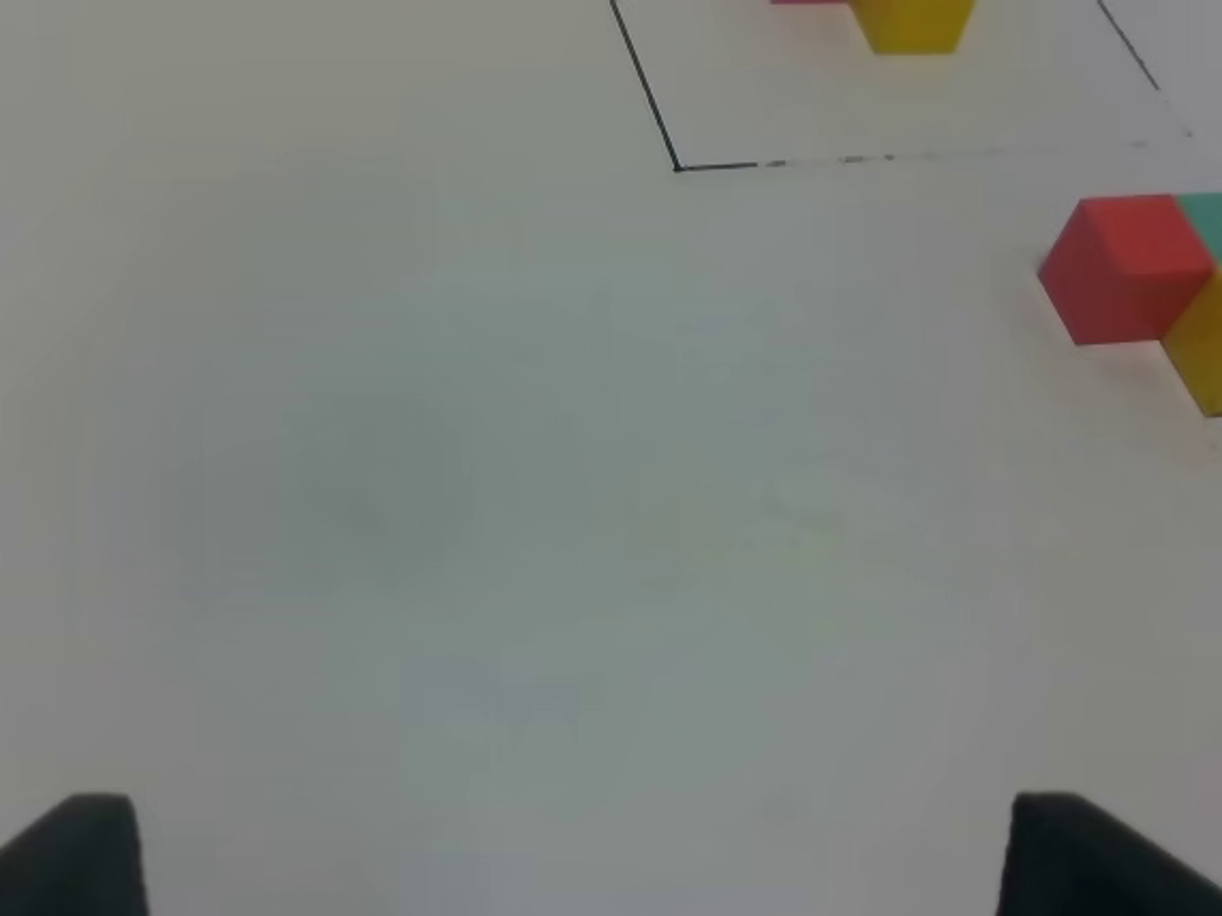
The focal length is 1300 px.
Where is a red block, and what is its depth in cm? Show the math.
Location: (1128, 262)
Opposite edges: (1121, 198), (1131, 341)
Size in pixels = √((1131 - 1121)² + (341 - 198)²) = 143 px
Physical size ≈ 5.4 cm
Distance = focal length · physical size / size in pixels = 1300 · 5.4 / 143 = 49.1 cm
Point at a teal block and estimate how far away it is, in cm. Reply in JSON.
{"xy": [1201, 204], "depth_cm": 49.2}
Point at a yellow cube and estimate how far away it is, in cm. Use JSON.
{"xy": [1195, 337], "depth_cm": 48.3}
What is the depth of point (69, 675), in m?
0.38
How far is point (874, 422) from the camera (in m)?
0.46
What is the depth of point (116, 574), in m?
0.40
